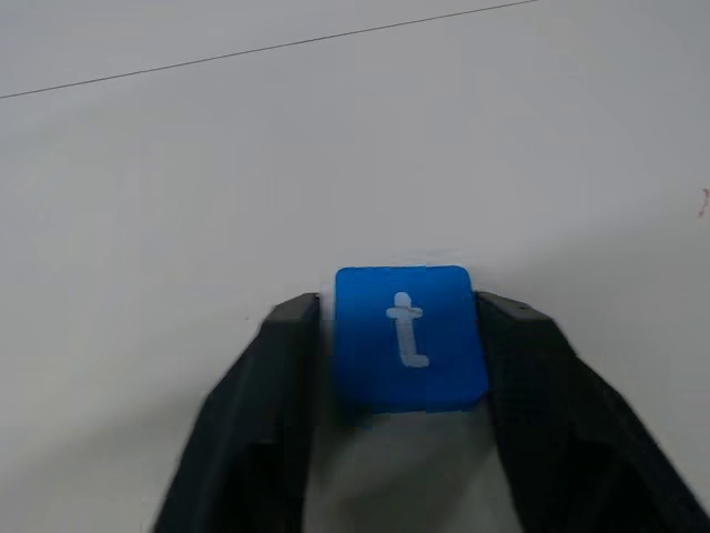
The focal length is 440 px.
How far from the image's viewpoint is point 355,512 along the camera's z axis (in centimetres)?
8.9

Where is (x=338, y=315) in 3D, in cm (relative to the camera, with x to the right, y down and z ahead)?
(-0.2, 1.1, 9.7)

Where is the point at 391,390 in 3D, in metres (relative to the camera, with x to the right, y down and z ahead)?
(0.009, 0.025, 0.088)

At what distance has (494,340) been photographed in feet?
0.289

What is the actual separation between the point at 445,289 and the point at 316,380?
0.037m

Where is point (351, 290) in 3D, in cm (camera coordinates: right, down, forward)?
(0.1, 0.5, 9.9)

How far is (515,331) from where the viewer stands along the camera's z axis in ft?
0.258

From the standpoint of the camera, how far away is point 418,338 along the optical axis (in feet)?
0.307

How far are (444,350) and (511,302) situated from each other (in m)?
0.018

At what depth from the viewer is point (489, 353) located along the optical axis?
9.0 cm

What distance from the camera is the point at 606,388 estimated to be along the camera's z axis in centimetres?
7.0

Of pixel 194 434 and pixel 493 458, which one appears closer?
pixel 194 434

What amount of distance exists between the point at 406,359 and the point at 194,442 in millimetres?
45

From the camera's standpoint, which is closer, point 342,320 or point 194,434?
point 194,434

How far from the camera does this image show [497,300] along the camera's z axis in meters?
0.096

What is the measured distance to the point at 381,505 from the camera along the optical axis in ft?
0.295

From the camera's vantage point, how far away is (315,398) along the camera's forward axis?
101 millimetres

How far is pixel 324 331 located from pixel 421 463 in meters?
0.039

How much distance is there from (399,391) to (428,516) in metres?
0.027
